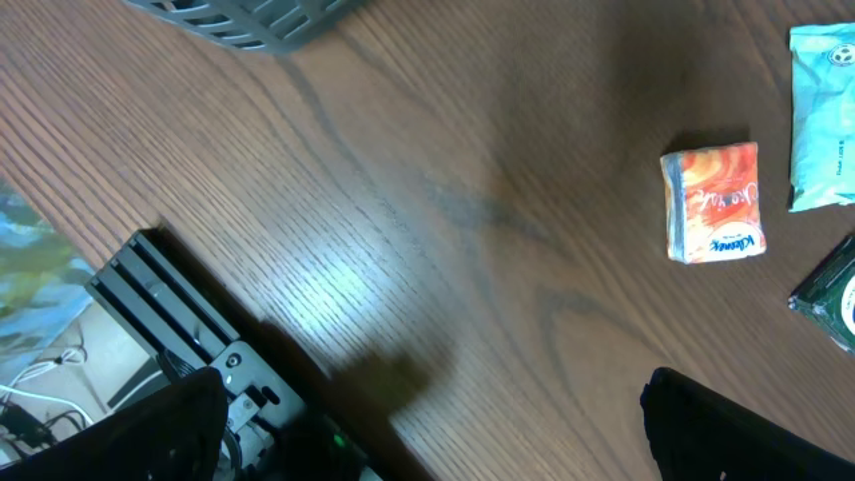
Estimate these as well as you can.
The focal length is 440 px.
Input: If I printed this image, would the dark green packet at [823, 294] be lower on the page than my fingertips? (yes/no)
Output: No.
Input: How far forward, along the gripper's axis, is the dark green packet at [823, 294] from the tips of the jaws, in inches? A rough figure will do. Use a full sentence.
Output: Along where the gripper points, the separation between its tips and the dark green packet at [823, 294] is 7 in.
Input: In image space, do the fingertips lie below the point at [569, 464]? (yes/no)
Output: No.
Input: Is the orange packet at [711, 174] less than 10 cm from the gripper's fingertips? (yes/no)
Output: No
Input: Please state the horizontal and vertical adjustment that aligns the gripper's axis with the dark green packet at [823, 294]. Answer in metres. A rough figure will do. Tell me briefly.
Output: Move 0.26 m to the right and 0.09 m down.
